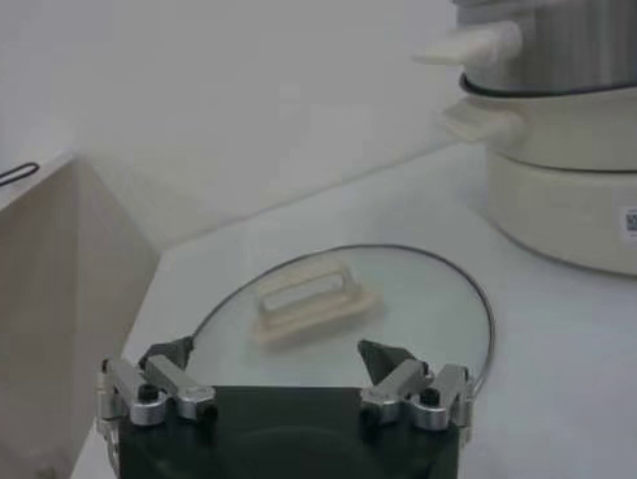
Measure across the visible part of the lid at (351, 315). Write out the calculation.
Physical size: about 27.5 cm
Edges: (209, 315), (492, 315)
Size in pixels = 492 - 209 = 283 px
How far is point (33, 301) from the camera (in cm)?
74.1
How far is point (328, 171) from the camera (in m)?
0.65
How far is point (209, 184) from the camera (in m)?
0.66
